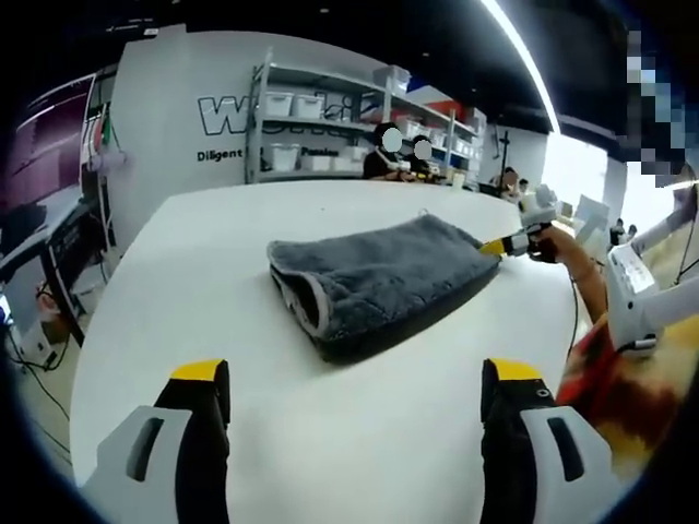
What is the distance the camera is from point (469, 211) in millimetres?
826

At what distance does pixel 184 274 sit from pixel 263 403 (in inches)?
8.94

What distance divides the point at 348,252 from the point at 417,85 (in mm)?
4567

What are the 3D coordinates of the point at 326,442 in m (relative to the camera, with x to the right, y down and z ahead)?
(-0.017, 0.111, 0.109)

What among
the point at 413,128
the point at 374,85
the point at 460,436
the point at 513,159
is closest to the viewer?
the point at 460,436

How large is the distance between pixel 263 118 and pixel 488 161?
5.057 metres

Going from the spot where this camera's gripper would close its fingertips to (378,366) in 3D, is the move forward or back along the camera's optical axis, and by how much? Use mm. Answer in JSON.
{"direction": "forward", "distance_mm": 47}

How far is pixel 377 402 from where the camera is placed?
141 mm

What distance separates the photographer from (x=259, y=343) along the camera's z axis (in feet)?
0.587

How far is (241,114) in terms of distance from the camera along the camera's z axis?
200.1cm

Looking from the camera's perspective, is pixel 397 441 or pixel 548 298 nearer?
pixel 397 441

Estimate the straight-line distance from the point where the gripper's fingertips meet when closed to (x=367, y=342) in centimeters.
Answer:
6.2

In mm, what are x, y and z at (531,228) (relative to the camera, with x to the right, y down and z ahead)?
(323, -61, 328)

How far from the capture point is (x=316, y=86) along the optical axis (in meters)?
2.315

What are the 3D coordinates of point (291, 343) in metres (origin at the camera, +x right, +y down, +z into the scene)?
(-0.054, 0.070, 0.185)

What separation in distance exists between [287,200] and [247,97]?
2344 millimetres

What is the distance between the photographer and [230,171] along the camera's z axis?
7.294 feet

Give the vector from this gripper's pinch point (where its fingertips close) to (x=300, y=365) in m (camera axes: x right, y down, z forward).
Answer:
(-0.039, 0.030, 0.041)

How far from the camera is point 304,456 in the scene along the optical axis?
0.322 feet

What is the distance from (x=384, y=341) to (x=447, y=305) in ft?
0.334

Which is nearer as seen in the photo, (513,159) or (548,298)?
(548,298)

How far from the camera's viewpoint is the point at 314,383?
0.495ft

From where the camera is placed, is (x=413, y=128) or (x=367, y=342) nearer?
(x=367, y=342)

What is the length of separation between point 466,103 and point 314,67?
12.251ft

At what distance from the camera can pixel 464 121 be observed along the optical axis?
419.5 cm

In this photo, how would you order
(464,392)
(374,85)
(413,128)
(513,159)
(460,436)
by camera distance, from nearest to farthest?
(460,436)
(464,392)
(374,85)
(413,128)
(513,159)

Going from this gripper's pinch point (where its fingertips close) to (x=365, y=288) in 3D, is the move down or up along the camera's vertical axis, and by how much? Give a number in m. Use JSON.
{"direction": "up", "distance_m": 0.028}
